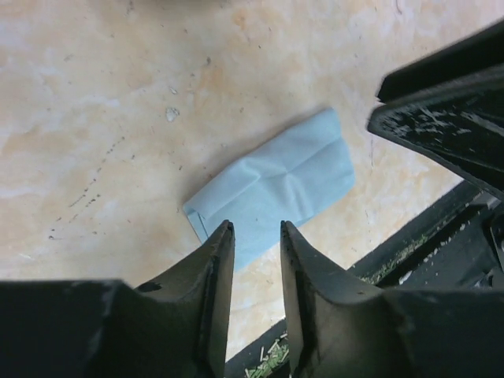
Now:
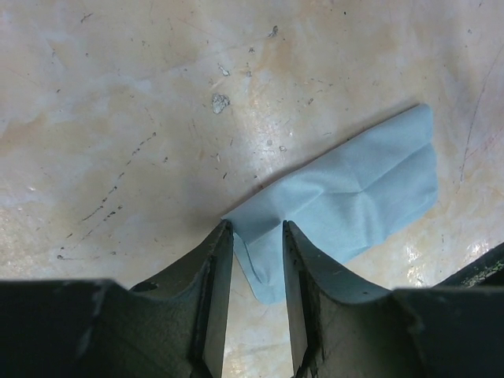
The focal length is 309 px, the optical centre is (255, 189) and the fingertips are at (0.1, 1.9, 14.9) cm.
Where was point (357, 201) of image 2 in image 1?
[286, 181]
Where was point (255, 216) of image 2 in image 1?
[209, 199]
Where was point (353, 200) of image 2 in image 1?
[283, 181]
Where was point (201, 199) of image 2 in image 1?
[163, 187]
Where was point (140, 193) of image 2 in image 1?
[114, 183]
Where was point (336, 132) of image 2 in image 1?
[264, 131]
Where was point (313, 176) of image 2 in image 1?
[251, 165]
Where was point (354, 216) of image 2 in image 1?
[287, 194]
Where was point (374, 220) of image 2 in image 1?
[303, 196]
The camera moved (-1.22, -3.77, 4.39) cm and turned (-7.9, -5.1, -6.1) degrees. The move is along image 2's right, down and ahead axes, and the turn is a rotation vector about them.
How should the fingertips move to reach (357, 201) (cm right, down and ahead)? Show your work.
In image 1: (286, 181)
Lens distortion: small
With the camera's turn undone = (286, 181) rotated by (7.9, 5.1, 6.1) degrees = (318, 143)
Shift in y = 143 - 201 = -58 px
Pixels from centre = 143 - 189 = -46 px
Depth = (focal length * move down - pixels from centre * move ahead) / shift = (309 * (-3.77) - (-46) * 4.39) / (-58) = (-1164.93 - (-201.94)) / (-58) = -962.99 / (-58) = 16.6 cm
Right of the camera = (x - centre x) * depth / focal length = (357 - 255) * 16.6 / 309 = 5.5 cm
Down from the camera = (y - centre y) * depth / focal length = (201 - 189) * 16.6 / 309 = 0.6 cm
From the fingertips = (right, down, depth) - fingertips = (5.5, 0.6, 16.6) - (0.1, 1.9, 14.9) = (5.4, -1.3, 1.7) cm
If I closed now, would that point be between the fingertips? no
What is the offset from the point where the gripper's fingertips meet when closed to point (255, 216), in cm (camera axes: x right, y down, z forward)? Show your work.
In image 1: (209, 199)
Lens distortion: small
With the camera's turn undone = (209, 199) rotated by (7.9, 5.1, 6.1) degrees = (238, 153)
Shift in y = 153 - 216 = -63 px
Pixels from centre = 153 - 189 = -36 px
Depth = (focal length * move down - pixels from centre * move ahead) / shift = (309 * (-3.77) - (-36) * 4.39) / (-63) = (-1164.93 - (-158.04)) / (-63) = -1006.89 / (-63) = 16.0 cm
Right of the camera = (x - centre x) * depth / focal length = (255 - 255) * 16.0 / 309 = 0.0 cm
Down from the camera = (y - centre y) * depth / focal length = (216 - 189) * 16.0 / 309 = 1.4 cm
From the fingertips = (right, down, depth) - fingertips = (0.0, 1.4, 16.0) - (0.1, 1.9, 14.9) = (-0.1, -0.5, 1.1) cm
If I closed now, would that point be between the fingertips? maybe
